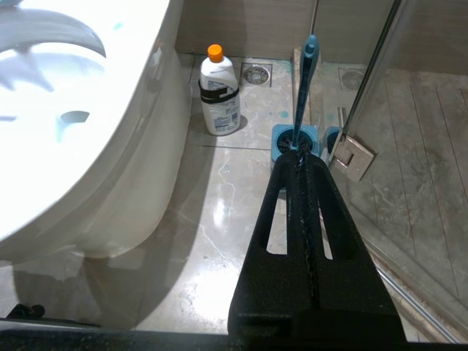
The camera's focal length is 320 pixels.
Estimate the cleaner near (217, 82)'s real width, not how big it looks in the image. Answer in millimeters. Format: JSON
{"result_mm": 89}

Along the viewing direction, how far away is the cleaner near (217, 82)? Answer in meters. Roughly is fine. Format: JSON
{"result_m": 0.68}

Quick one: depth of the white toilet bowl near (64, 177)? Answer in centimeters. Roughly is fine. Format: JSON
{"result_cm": 35}

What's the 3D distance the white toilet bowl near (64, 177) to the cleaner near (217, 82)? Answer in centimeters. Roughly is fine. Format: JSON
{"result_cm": 41}

